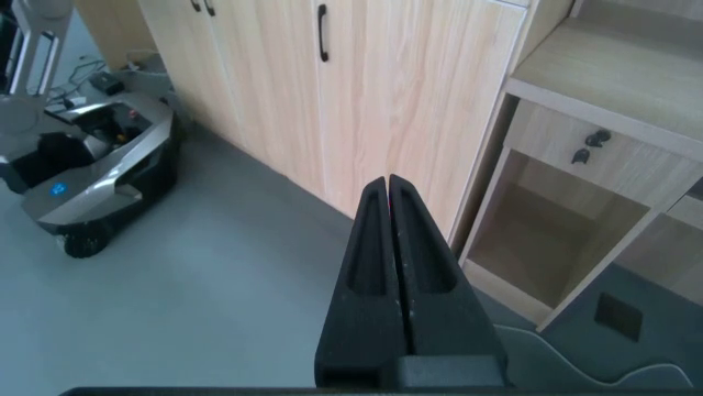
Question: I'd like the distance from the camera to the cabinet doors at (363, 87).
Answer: 31.1 inches or so.

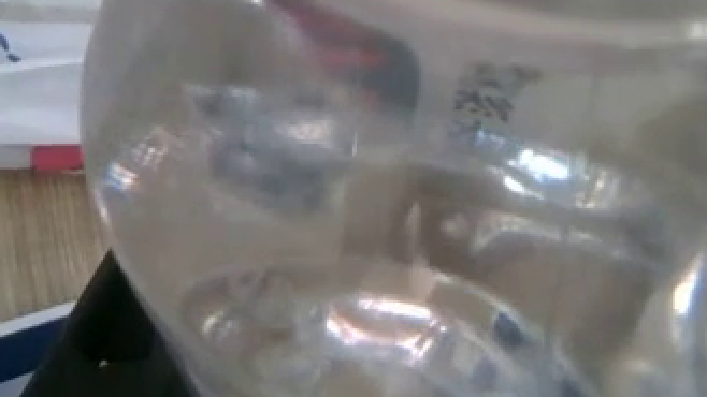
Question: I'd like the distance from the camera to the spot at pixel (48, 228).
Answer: 9.6 inches or so.

